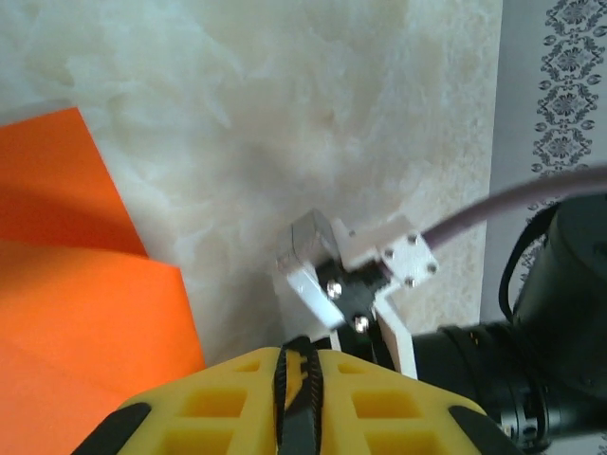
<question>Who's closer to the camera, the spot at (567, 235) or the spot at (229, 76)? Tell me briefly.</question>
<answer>The spot at (567, 235) sits closer.</answer>
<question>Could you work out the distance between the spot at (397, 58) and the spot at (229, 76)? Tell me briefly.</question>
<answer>I'd say 17.4 centimetres.</answer>
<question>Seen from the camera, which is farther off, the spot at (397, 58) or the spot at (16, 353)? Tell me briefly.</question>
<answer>The spot at (397, 58) is further.</answer>
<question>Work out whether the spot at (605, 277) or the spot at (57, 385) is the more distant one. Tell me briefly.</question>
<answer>The spot at (57, 385) is more distant.</answer>
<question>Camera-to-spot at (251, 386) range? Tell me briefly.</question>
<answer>Roughly 7.1 centimetres from the viewpoint.</answer>
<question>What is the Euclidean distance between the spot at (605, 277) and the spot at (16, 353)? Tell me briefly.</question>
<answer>I get 19.1 centimetres.</answer>
